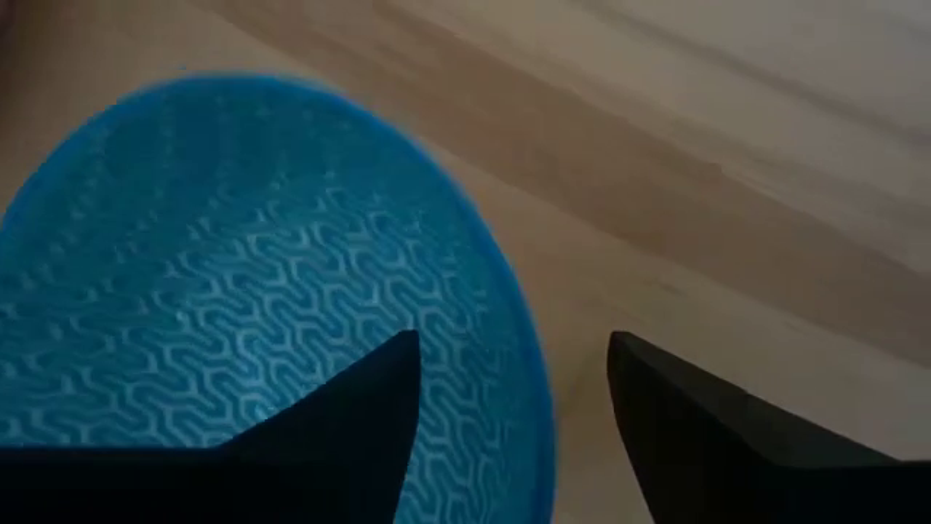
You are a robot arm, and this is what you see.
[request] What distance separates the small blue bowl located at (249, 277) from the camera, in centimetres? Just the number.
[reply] 11.5
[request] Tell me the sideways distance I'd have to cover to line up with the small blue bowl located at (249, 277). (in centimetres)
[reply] left: 6.4
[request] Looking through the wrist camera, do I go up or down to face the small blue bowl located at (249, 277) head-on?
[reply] up
